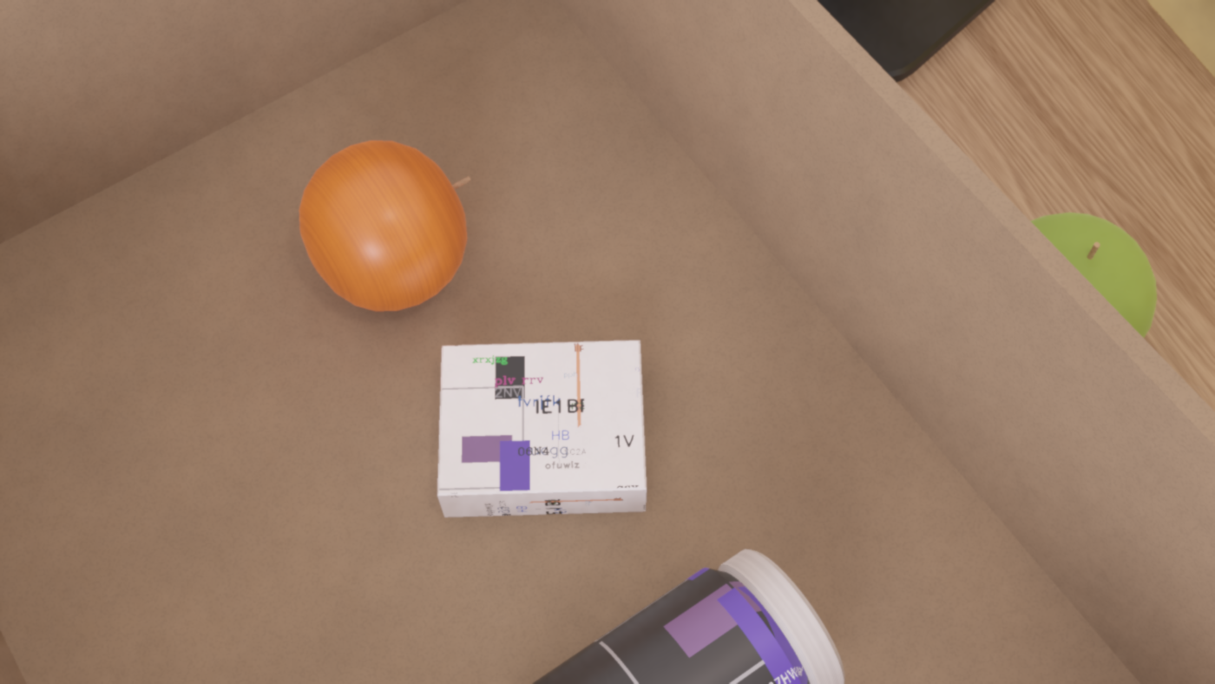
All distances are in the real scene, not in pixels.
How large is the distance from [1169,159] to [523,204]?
32.6 centimetres

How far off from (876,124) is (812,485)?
0.174 metres

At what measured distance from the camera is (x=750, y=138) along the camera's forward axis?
0.627 metres

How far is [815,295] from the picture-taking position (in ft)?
2.155

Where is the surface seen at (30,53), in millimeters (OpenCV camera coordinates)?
(-249, -125, 604)

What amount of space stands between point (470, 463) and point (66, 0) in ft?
0.857

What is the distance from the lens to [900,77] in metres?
0.722

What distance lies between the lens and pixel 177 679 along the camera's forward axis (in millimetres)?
584

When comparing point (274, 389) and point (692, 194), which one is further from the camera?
point (692, 194)

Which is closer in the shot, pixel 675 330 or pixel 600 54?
pixel 675 330

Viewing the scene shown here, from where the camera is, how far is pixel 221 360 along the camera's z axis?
652 millimetres

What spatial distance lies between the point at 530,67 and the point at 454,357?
18.7cm

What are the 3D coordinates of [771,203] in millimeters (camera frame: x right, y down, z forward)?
(75, -64, 645)

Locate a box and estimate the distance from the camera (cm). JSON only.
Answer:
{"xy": [541, 429], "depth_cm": 60.4}

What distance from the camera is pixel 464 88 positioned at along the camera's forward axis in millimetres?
722

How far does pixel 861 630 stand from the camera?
59.1 cm

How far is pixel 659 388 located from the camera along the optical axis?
25.32 inches

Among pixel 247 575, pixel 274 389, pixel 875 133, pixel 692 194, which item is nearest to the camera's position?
pixel 875 133
